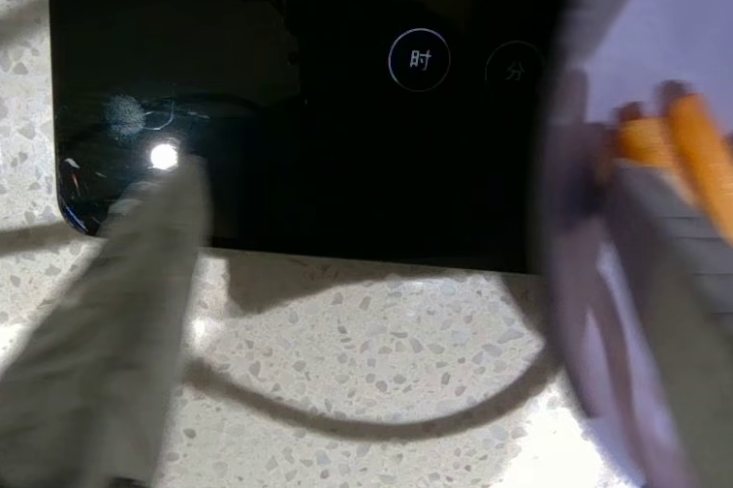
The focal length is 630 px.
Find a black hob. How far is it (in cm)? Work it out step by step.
Pixel: (305, 10)
Opposite edges: (53, 67), (550, 67)
Apparent size = 550 − 53 = 497 px
True size ≈ 9.9 cm
Depth = focal length × true size ÷ apparent size = 630 × 9.9 ÷ 497 = 12.5 cm
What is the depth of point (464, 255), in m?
0.145
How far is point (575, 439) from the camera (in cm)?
16.9
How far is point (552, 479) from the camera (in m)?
0.173
